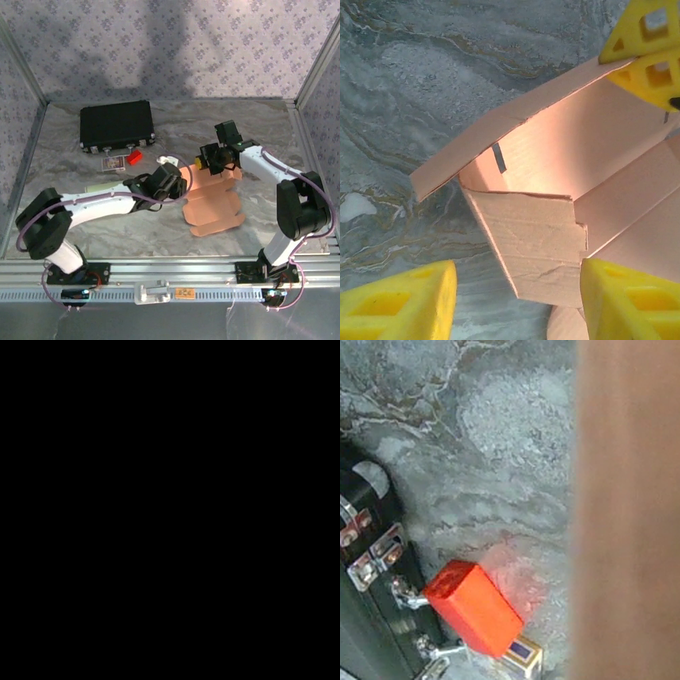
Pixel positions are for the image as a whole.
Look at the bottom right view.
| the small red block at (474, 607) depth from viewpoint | 33.2 cm |
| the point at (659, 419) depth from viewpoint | 12.8 cm |
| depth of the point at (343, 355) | 25.8 cm |
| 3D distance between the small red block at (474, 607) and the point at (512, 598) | 2.5 cm |
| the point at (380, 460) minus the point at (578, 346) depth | 15.1 cm |
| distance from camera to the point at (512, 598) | 34.1 cm |
